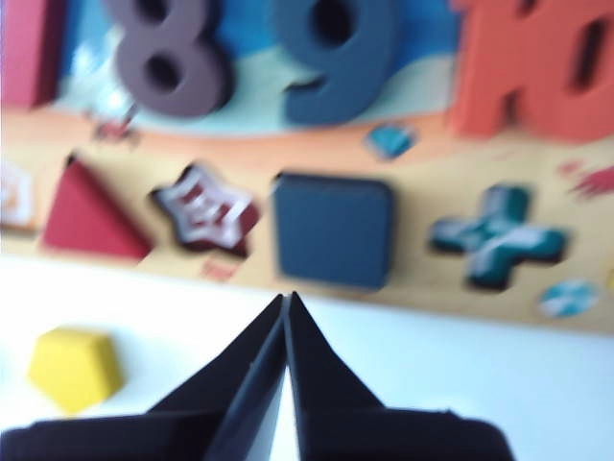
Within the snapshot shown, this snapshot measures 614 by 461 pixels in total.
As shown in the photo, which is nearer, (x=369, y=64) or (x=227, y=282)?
(x=369, y=64)

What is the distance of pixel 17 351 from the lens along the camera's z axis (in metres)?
0.184

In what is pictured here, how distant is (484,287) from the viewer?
13.7cm

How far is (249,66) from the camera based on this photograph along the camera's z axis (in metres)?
0.113

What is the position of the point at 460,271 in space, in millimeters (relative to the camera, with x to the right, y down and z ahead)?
(45, 13, 134)

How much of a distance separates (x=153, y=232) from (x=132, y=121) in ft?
0.127

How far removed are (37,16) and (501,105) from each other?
0.377 feet

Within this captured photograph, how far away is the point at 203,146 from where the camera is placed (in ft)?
0.418

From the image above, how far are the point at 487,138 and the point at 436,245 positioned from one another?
3.5 cm

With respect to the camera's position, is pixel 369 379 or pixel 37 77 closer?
pixel 37 77

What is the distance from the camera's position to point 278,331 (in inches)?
3.91

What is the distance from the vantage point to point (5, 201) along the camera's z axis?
0.152 meters

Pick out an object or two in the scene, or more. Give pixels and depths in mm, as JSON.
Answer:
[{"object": "cube", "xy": [333, 230], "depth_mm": 126}]

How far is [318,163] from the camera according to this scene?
0.124m

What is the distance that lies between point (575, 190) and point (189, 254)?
118 millimetres

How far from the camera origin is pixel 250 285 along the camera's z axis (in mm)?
152

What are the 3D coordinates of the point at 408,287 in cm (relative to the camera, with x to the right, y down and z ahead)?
(3.1, 1.9, 14.1)
